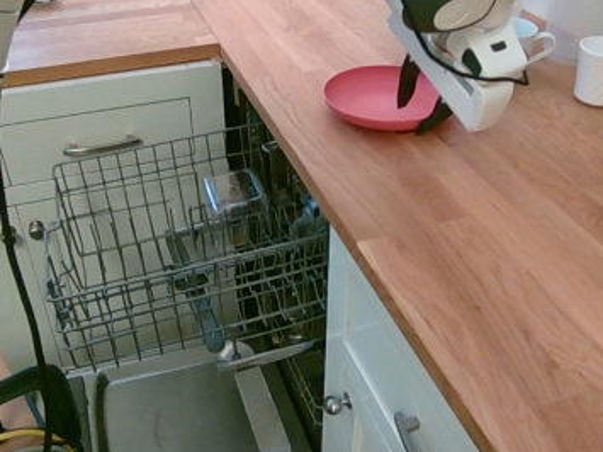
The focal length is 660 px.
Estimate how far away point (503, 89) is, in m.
0.747
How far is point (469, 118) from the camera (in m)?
0.780
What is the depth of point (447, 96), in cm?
80.5
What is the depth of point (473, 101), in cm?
76.6
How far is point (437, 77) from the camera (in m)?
0.813
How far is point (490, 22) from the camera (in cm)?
71.3
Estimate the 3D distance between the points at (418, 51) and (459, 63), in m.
0.090
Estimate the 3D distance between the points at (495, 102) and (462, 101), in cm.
4.3
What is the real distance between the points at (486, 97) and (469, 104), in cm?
3.5
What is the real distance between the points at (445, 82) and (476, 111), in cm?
6.3
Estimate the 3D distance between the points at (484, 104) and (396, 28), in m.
0.180
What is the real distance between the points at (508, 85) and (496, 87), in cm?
1.8
